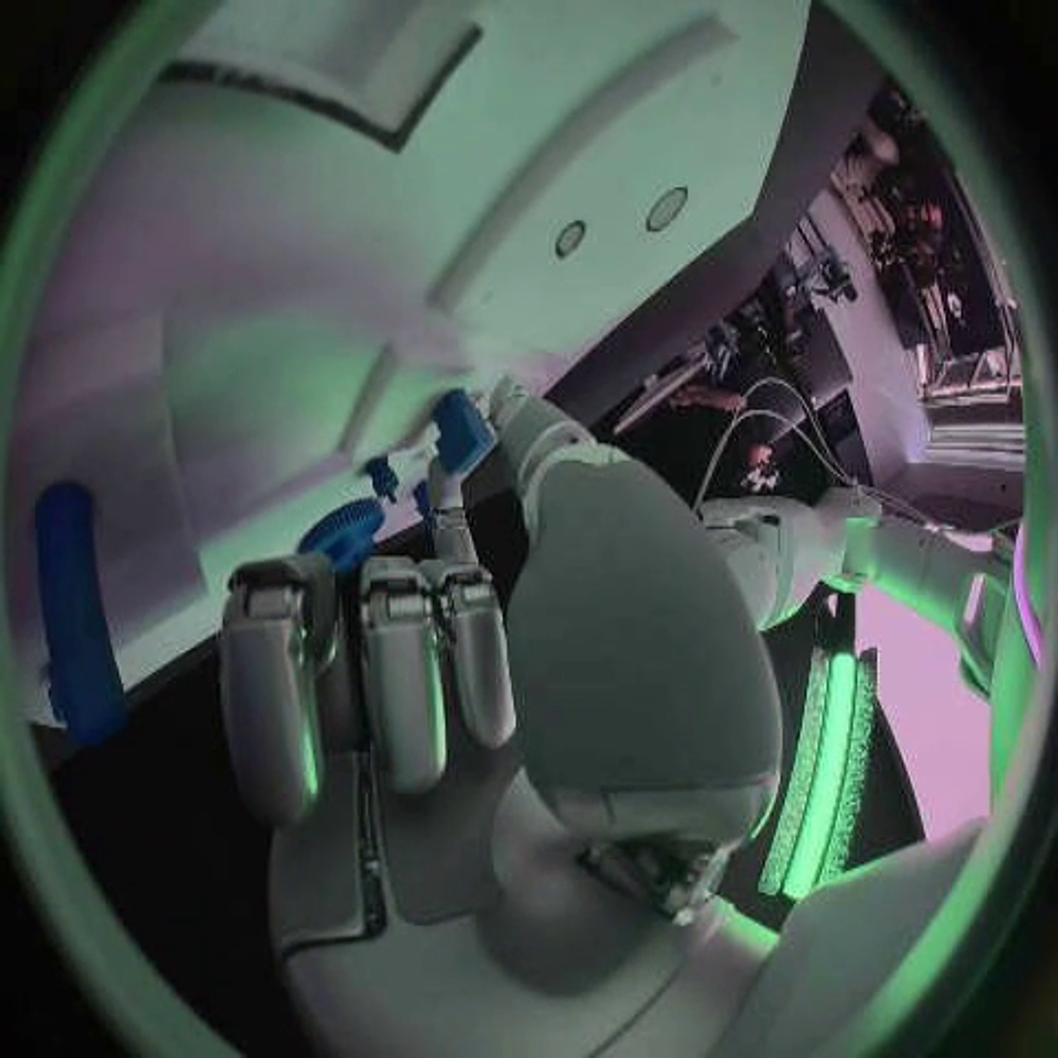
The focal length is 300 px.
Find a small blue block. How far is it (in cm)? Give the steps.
Location: (463, 441)
Edge pixels: (439, 443), (482, 417)
Size in the image = √((482 - 439)² + (443 - 417)²) = 50 px
Physical size ≈ 2.1 cm
Depth = focal length × physical size / size in the image = 300 × 2.1 / 50 = 12.6 cm
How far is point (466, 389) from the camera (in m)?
0.133
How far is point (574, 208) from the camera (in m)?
0.068
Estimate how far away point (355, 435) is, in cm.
10.6
